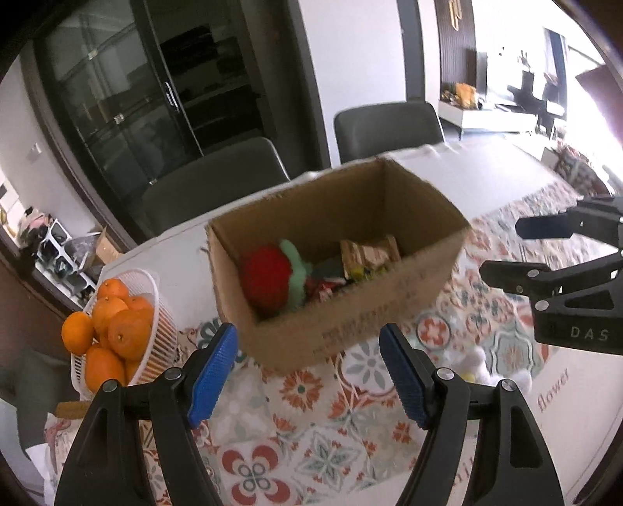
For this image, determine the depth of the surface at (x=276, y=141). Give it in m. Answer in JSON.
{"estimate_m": 1.484}
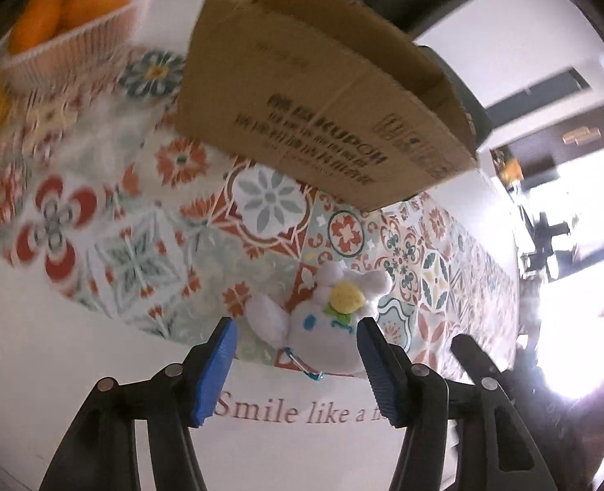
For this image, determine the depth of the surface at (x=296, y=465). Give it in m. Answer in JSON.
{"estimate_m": 0.188}
